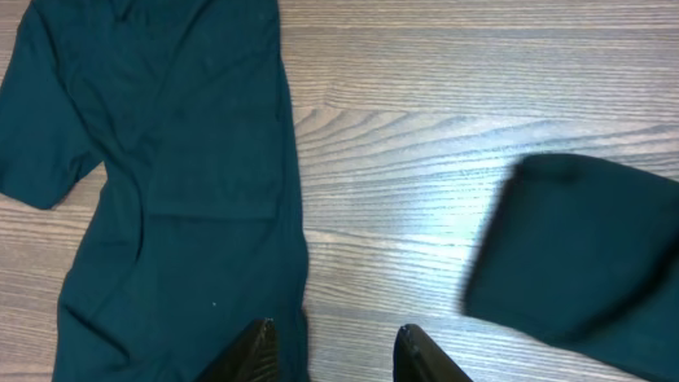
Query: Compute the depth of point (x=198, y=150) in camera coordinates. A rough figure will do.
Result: 42 centimeters
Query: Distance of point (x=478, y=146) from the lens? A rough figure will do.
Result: 40 centimeters
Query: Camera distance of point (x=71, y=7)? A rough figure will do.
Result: 47 centimeters
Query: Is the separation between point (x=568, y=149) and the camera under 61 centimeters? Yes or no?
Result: yes
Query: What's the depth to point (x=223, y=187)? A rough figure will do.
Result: 41 centimeters
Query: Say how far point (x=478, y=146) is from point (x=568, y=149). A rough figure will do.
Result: 8 centimeters
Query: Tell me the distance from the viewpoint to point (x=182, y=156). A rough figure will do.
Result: 42 centimeters
